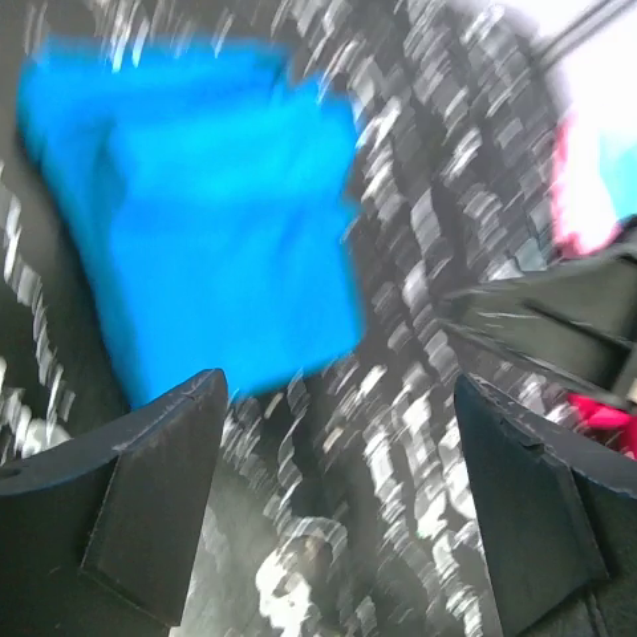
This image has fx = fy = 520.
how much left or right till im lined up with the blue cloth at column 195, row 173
3 inches to the left.
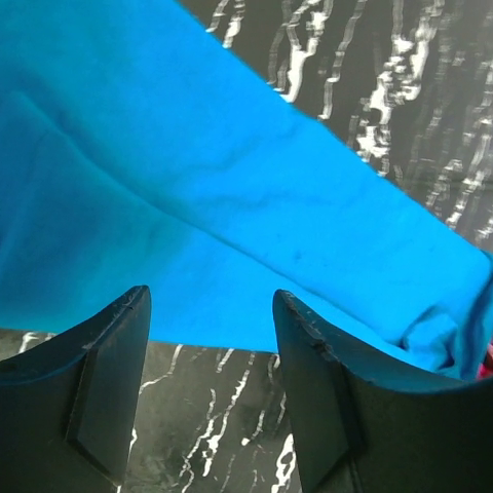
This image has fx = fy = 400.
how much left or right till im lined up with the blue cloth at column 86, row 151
2 inches to the left.
